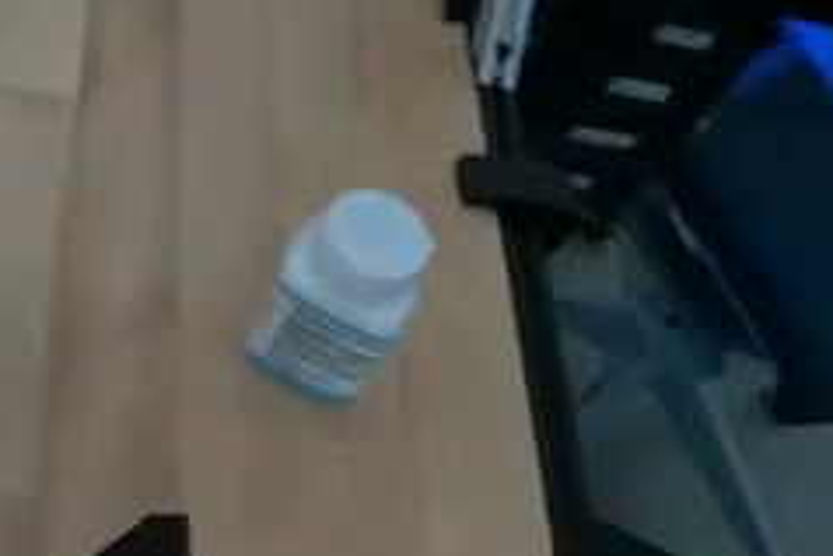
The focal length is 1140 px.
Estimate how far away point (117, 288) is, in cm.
44.7
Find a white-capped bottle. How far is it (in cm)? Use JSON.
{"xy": [355, 264], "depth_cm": 37.9}
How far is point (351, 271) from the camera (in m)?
0.380
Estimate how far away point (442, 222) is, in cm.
51.5
